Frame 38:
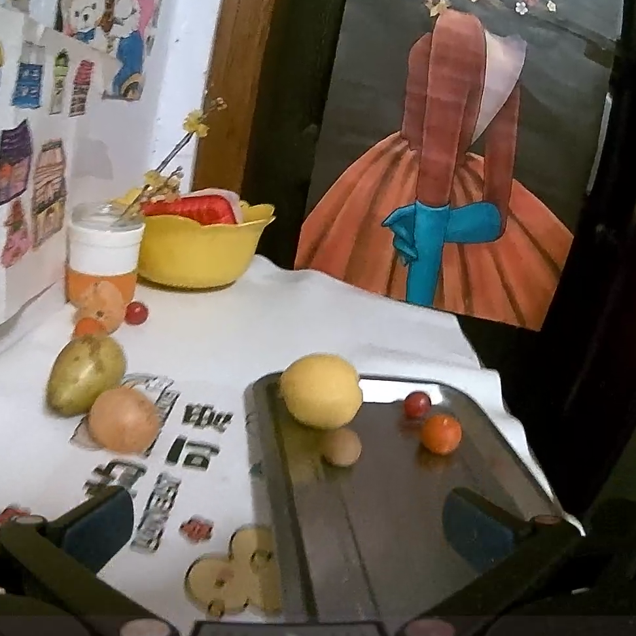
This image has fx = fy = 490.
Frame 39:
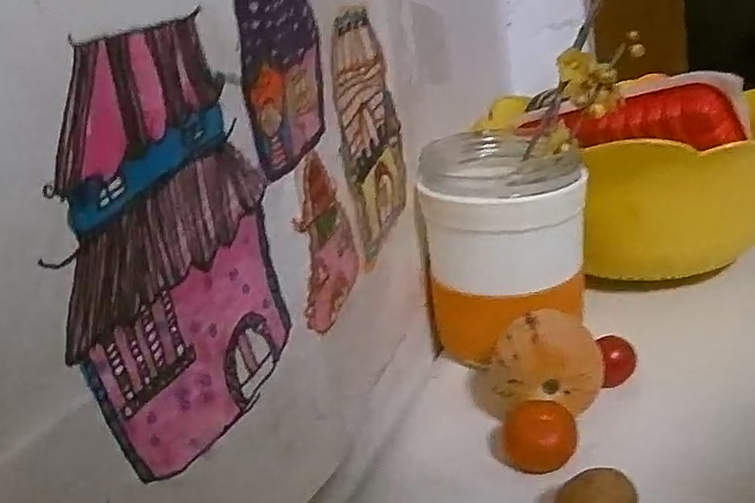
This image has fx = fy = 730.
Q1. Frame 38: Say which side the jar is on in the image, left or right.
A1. left

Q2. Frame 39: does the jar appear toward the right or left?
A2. right

